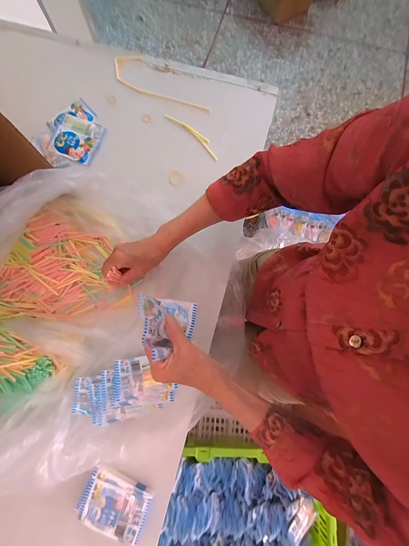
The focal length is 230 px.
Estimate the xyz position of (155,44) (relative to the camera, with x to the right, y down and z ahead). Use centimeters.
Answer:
(-33.4, -156.9, 159.3)

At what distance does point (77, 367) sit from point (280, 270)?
438 millimetres

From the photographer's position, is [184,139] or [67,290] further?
[184,139]

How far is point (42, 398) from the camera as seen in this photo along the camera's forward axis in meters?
0.370

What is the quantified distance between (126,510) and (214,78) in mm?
904

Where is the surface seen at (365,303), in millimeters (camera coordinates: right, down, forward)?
(177, 33, 255)

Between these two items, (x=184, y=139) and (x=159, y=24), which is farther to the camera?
(x=159, y=24)

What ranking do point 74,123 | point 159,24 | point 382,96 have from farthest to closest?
point 159,24 → point 382,96 → point 74,123

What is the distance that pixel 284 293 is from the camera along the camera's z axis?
449 mm

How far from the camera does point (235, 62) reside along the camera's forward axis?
159.3 cm

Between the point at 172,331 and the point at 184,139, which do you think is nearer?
the point at 172,331

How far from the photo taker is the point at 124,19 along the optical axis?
5.272 feet

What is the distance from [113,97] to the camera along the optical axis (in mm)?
568

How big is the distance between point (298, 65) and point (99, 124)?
1797 millimetres

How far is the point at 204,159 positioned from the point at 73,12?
48.10 inches

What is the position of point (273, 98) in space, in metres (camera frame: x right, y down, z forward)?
(0.175, -0.445, 0.591)

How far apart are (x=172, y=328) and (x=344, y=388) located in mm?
222

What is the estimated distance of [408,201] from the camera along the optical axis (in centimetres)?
19.4

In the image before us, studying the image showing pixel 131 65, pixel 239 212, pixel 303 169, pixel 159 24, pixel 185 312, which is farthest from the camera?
pixel 159 24

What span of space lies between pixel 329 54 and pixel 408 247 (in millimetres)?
2315

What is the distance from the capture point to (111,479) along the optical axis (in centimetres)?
37.4

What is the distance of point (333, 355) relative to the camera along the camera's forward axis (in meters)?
0.286

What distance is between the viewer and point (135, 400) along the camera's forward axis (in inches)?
15.23
